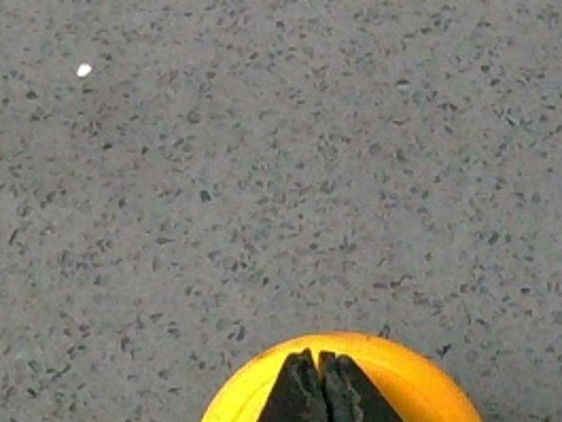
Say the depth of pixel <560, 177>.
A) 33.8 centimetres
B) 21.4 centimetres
B)
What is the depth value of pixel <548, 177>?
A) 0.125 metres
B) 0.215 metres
B)
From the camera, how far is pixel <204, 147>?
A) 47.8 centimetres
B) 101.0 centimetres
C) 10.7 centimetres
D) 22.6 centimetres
D)
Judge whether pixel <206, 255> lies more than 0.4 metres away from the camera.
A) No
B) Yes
A)
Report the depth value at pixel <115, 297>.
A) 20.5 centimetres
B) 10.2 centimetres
A)
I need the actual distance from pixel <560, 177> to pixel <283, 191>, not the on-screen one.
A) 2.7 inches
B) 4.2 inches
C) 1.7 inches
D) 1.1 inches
A)
